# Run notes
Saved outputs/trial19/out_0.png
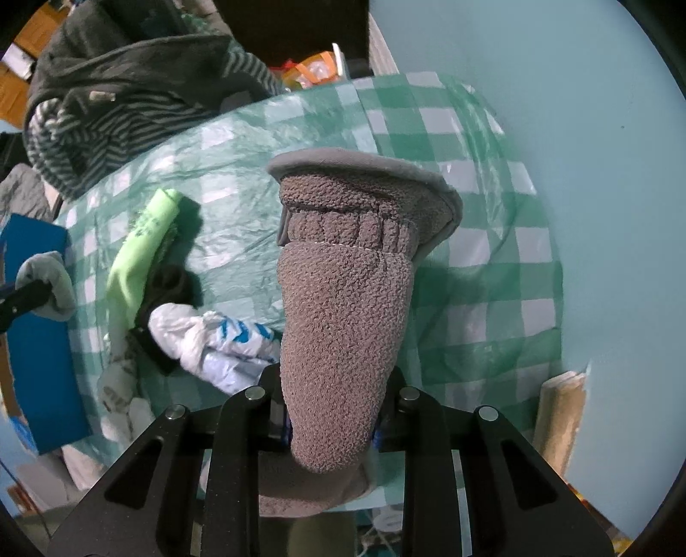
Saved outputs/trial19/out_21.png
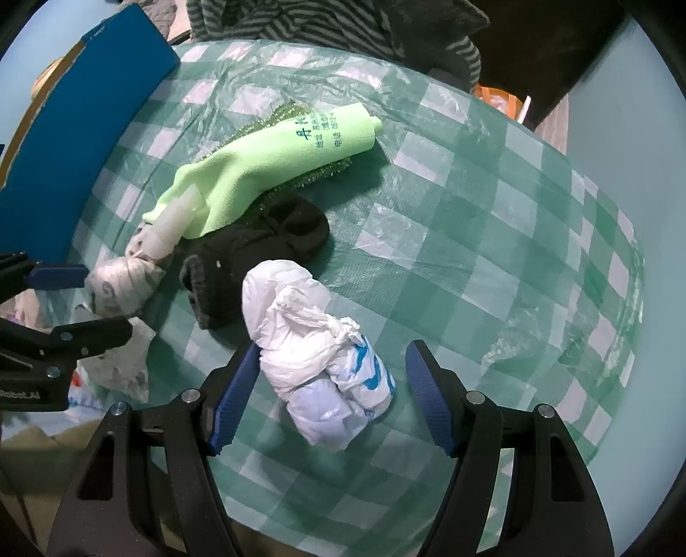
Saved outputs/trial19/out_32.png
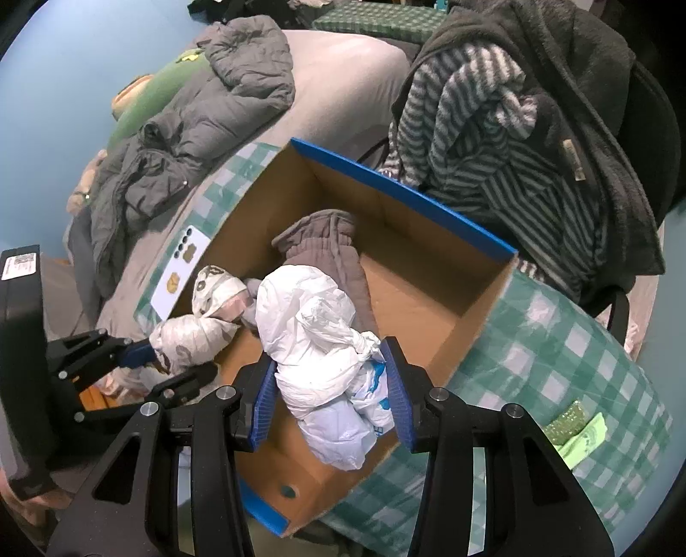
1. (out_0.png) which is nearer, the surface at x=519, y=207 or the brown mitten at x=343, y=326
The brown mitten at x=343, y=326.
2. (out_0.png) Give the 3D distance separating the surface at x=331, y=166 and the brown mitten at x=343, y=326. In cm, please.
Approximately 4.4 centimeters.
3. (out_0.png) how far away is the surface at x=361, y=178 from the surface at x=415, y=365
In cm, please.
Approximately 14.6 centimeters.
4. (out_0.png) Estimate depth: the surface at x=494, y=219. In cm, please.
Approximately 17.5 centimeters.
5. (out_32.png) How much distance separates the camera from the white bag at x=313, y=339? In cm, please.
Approximately 9.4 centimeters.
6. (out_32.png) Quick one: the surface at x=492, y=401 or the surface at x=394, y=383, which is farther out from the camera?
The surface at x=492, y=401.
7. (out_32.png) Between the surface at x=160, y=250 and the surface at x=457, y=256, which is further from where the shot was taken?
The surface at x=160, y=250.
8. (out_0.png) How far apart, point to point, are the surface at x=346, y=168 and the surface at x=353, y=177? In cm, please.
Approximately 0.3 centimeters.
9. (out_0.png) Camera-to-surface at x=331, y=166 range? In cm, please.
Approximately 6.9 centimeters.
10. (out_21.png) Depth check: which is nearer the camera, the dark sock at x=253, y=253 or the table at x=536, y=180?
The dark sock.
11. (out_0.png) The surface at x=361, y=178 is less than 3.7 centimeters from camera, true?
No.
